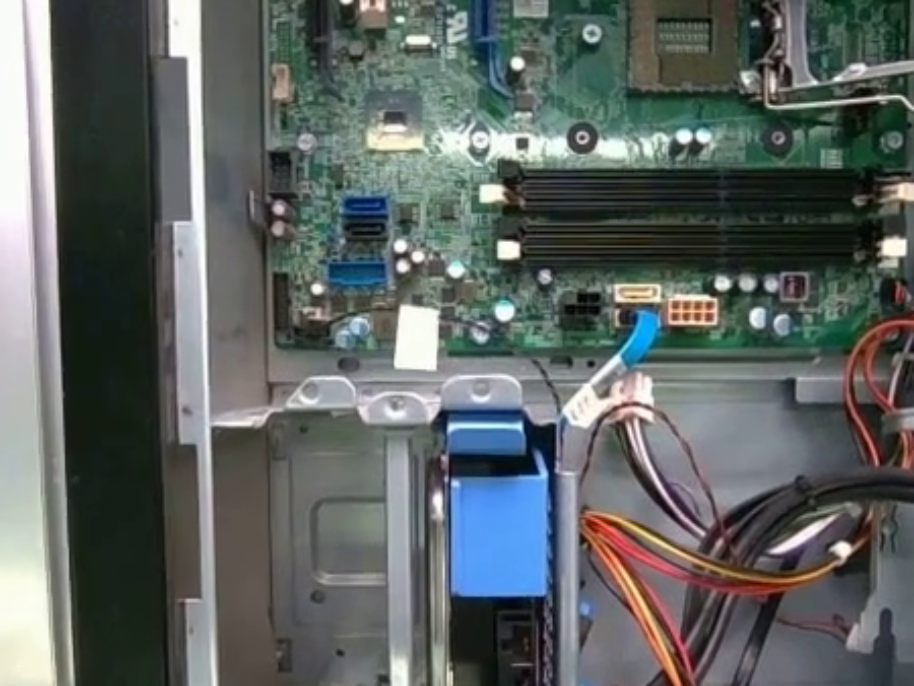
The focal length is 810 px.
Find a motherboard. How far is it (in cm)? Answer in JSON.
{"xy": [529, 143], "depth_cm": 30.7}
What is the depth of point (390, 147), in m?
0.307
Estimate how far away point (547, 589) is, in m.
0.179
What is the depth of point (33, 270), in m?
0.329
